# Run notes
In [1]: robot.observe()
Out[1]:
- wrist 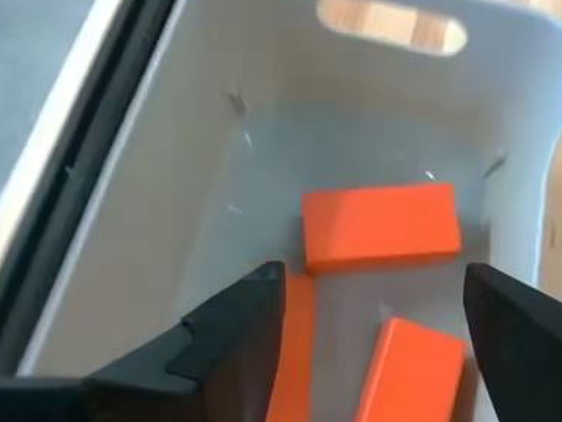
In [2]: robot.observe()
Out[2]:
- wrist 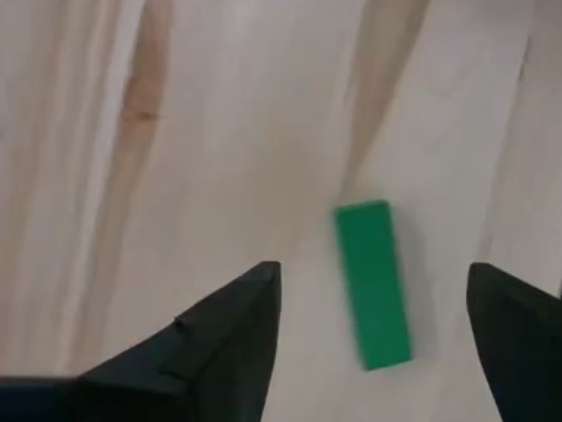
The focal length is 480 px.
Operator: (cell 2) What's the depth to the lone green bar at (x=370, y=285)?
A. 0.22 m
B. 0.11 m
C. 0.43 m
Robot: A
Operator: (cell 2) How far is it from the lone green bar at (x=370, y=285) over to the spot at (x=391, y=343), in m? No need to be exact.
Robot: 0.03 m.
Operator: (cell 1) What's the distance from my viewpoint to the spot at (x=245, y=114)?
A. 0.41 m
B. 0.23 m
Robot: B
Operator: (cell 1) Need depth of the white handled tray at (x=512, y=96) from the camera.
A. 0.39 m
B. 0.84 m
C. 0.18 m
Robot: C
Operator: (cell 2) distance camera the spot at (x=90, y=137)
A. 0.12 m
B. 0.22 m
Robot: B
